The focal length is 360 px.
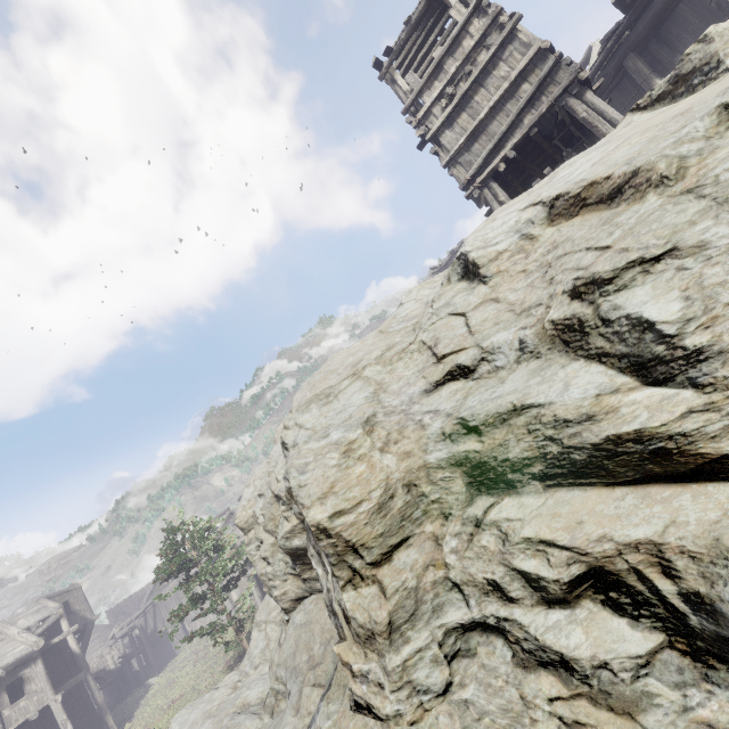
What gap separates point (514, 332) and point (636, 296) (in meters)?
0.93

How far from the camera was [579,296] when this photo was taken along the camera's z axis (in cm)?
283

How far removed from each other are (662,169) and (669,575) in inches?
113

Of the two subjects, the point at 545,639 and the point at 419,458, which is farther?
the point at 419,458

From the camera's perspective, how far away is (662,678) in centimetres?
221

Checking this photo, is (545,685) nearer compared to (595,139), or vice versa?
(545,685)

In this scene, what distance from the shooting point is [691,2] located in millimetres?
12383

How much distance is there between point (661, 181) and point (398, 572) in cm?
382

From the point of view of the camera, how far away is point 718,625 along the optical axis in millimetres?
2031

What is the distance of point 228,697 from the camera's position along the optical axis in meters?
10.2

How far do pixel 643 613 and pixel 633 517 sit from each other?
581 mm

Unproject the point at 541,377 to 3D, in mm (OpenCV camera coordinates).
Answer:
(1446, 107, 2977)

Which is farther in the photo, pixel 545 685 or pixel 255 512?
pixel 255 512

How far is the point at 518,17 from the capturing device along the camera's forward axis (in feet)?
31.3

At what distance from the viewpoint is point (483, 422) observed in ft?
9.77

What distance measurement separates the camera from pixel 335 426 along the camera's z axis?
4.02 m

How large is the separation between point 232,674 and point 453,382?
47.8ft

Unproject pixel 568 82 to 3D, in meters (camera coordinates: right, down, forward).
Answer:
(5.08, -7.00, 9.05)

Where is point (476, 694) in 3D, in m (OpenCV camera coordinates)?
(0.86, 2.52, 2.79)

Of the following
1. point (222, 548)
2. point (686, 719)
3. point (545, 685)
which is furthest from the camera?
point (222, 548)

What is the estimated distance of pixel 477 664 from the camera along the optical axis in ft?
9.57

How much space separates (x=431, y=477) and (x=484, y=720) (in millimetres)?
1722

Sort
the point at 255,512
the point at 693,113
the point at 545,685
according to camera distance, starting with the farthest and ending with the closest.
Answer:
1. the point at 255,512
2. the point at 693,113
3. the point at 545,685
